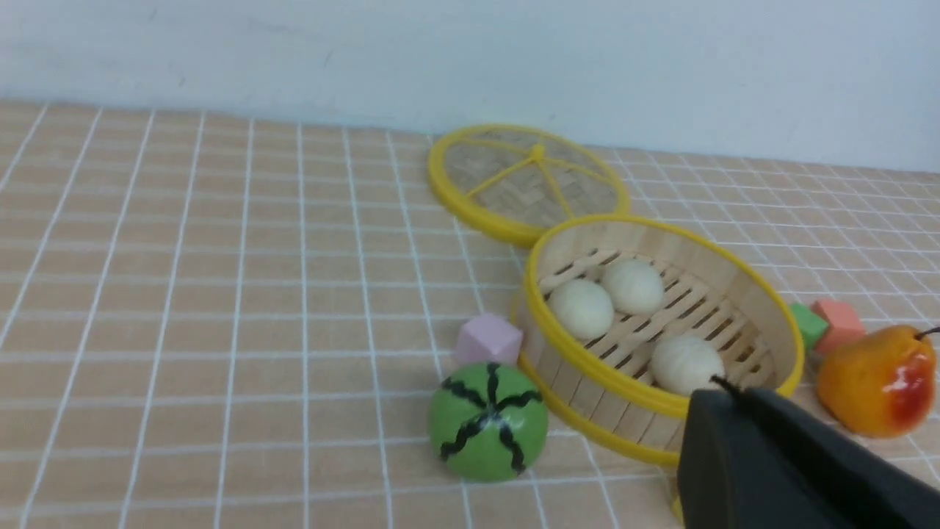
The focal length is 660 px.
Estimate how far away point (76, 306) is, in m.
0.469
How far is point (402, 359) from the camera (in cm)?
49.4
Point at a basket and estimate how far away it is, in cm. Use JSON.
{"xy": [725, 307], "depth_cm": 58.1}
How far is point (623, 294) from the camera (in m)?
0.531
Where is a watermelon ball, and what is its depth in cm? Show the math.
Pixel: (487, 416)
Edge pixels: (429, 422), (548, 422)
Span in pixels = 548 − 429 = 119 px
Actual span ≈ 7.2 cm
Distance from the camera = focal length × actual span / span in pixels = 660 × 7.2 / 119 = 39.9 cm
